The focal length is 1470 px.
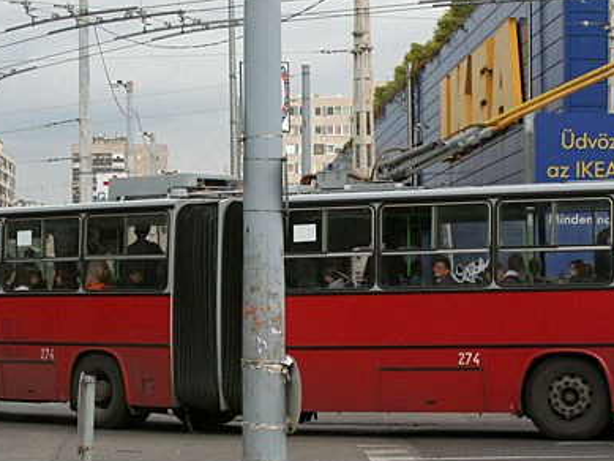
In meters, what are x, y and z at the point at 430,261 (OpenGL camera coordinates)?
(1.60, -0.40, -19.18)

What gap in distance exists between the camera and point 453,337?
745 inches

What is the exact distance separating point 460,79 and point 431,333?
3749cm

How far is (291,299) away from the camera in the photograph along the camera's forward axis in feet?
64.5

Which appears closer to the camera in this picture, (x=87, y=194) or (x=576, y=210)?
(x=576, y=210)

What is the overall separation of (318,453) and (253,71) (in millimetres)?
7449

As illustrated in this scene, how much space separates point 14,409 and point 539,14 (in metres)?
26.8

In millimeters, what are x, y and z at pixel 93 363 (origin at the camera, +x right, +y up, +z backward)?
(-3078, -1926, -21169)

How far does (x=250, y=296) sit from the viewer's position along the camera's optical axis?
1145 centimetres

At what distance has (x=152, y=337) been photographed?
2055cm

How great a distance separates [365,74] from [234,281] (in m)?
11.5

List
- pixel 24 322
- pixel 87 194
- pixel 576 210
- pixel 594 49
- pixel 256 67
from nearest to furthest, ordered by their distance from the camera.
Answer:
1. pixel 256 67
2. pixel 576 210
3. pixel 24 322
4. pixel 87 194
5. pixel 594 49

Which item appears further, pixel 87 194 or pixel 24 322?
pixel 87 194

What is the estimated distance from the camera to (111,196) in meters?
22.5

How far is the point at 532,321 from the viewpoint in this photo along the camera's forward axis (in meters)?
18.6

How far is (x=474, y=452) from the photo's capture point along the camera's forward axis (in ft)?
58.4

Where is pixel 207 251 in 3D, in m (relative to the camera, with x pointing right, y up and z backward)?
(-1.38, -0.29, -20.30)

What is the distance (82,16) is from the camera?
93.6 feet

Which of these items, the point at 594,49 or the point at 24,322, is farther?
the point at 594,49

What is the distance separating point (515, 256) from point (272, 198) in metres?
7.86

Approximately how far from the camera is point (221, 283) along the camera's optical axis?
66.0 feet

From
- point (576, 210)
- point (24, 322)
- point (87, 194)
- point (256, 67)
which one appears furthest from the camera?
point (87, 194)

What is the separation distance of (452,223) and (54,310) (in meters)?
6.24
